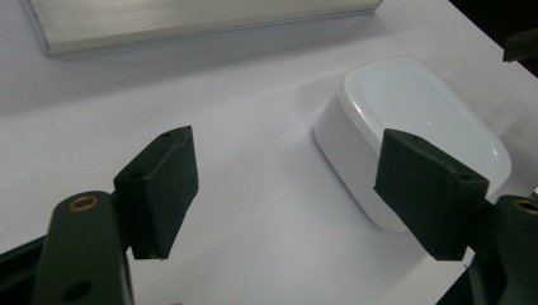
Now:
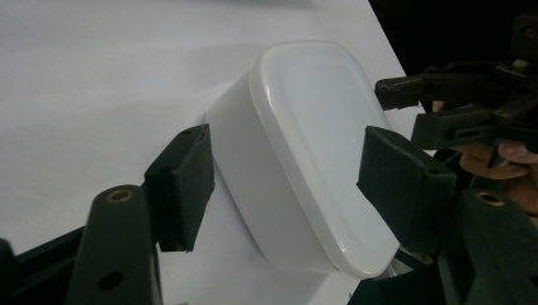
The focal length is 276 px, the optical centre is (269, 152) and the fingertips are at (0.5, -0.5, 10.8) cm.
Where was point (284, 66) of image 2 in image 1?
[362, 82]
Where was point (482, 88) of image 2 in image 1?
out of view
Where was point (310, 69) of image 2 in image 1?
[383, 79]
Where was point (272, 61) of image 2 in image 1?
[351, 80]
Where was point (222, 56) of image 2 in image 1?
[319, 87]
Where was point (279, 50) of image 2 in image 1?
[357, 71]
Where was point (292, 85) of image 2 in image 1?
[370, 93]
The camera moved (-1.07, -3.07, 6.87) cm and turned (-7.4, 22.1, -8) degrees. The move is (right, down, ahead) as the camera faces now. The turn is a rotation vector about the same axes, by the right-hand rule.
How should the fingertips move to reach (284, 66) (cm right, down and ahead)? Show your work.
In image 1: (362, 82)
Lens distortion: small
Without the rotation = (362, 82) rotated by (7.4, -22.1, 8) degrees = (265, 54)
Shift in x = 265 - 284 = -19 px
Pixels from centre = 265 - 269 = -4 px
Depth = (focal length * move right - pixels from centre * move ahead) / shift = (276 * (-1.07) - (-4) * 6.87) / (-19) = (-295.32 - (-27.48)) / (-19) = -267.84 / (-19) = 14.1 cm
Right of the camera = (x - centre x) * depth / focal length = (284 - 269) * 14.1 / 276 = 0.8 cm
Down from the camera = (y - centre y) * depth / focal length = (66 - 152) * 14.1 / 276 = -4.4 cm
From the fingertips = (right, down, depth) - fingertips = (0.8, -4.4, 14.1) - (0.5, -0.5, 10.8) = (0.3, -3.9, 3.3) cm
Between the fingers? no
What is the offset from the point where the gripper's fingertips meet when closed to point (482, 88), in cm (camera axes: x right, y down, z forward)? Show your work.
In image 1: out of view, so can't triangulate
Depth by eye ≈ 19.8 cm
Right of the camera ≈ 15.5 cm
Down from the camera ≈ -4.7 cm
From the fingertips = (right, down, depth) - fingertips = (15.5, -4.7, 19.8) - (0.5, -0.5, 10.8) = (15.0, -4.2, 9.0) cm
Between the fingers? no
